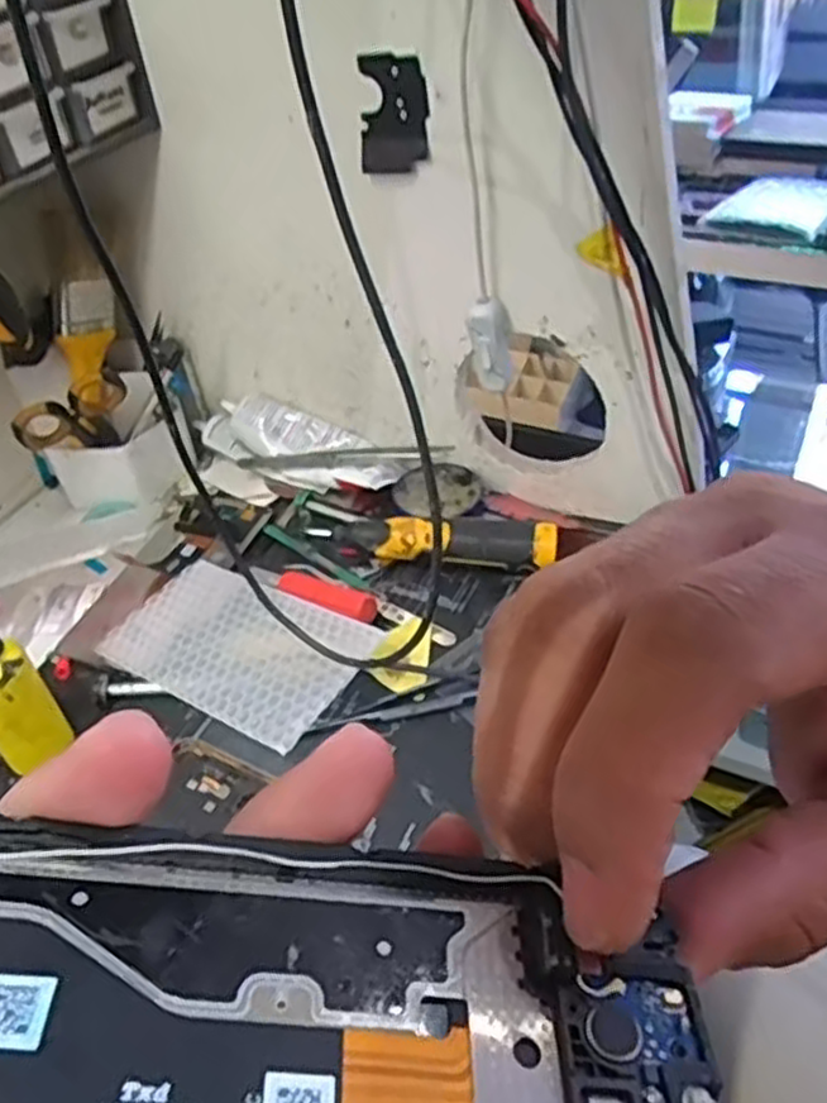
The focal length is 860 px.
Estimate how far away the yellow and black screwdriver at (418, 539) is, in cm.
54.7
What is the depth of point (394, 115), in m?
0.454
